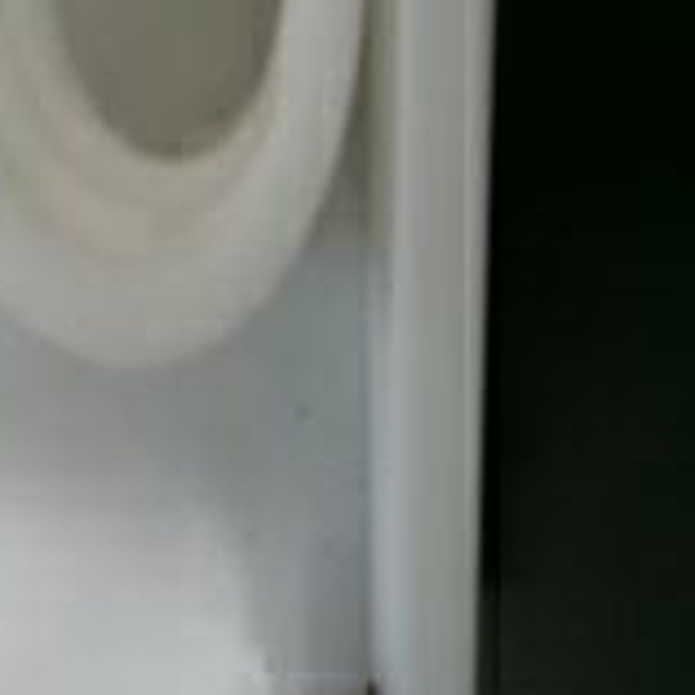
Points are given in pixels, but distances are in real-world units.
The point at 617,258 and the point at 608,639 are 4 centimetres apart.
The point at 608,679 and the point at 515,396 are 4 centimetres apart.
From the point at 520,298 to the point at 590,621 it is 4 centimetres.
The point at 520,298 appears at a camera distance of 11 centimetres.
The point at 590,621 appears at a camera distance of 12 centimetres.
The distance from the camera to the point at 515,396 is 11 centimetres.
